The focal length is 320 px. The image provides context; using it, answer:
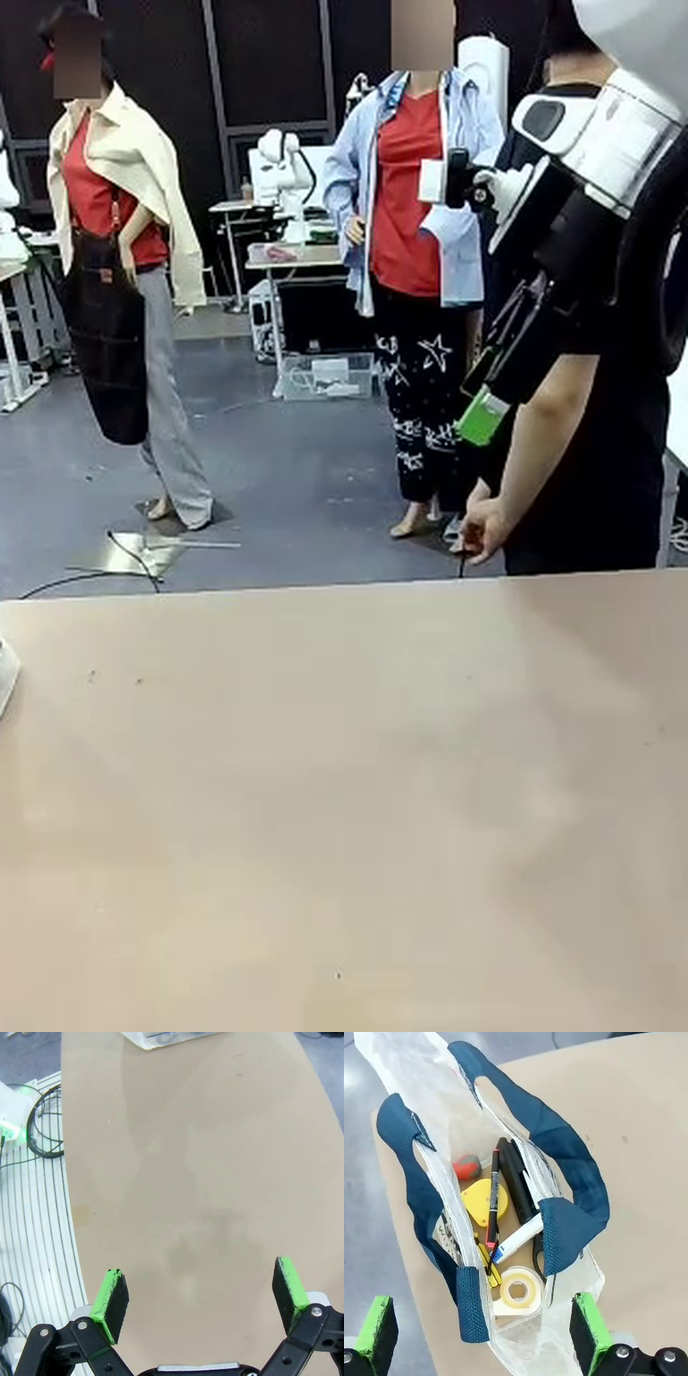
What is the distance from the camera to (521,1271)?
16.83 inches

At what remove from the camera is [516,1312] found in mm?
413

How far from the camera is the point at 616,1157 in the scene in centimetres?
46.9

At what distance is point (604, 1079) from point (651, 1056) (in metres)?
0.114

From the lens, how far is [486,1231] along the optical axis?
442 millimetres

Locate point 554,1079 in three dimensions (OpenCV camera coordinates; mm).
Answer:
(65, -207, 509)

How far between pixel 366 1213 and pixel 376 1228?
90mm

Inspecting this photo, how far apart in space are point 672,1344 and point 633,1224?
0.605 feet

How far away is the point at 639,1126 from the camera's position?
1.573 feet

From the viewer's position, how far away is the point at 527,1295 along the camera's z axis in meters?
0.418

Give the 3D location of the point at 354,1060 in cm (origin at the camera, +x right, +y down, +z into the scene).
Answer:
(-88.8, -83.4, 154.2)

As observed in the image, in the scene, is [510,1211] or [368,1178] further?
[368,1178]

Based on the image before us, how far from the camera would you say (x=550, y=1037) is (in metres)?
1.453

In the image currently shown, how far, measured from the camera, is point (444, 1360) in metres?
0.415

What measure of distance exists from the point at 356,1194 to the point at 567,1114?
1.192m

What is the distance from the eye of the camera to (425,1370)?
115.9 centimetres

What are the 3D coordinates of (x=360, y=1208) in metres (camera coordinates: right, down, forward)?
(-0.700, 0.009, 1.342)

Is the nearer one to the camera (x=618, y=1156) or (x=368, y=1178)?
(x=618, y=1156)

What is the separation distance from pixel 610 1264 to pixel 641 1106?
0.261 metres

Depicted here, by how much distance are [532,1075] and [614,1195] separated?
240 millimetres

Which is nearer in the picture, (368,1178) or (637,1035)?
(637,1035)
